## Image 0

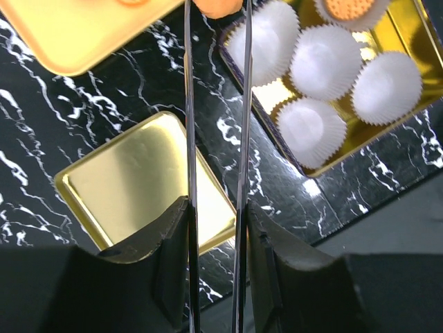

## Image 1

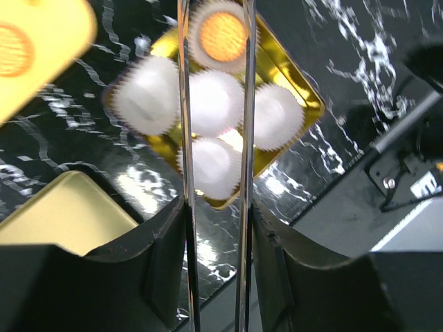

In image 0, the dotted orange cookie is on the right.
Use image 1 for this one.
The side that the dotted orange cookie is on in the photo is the left.
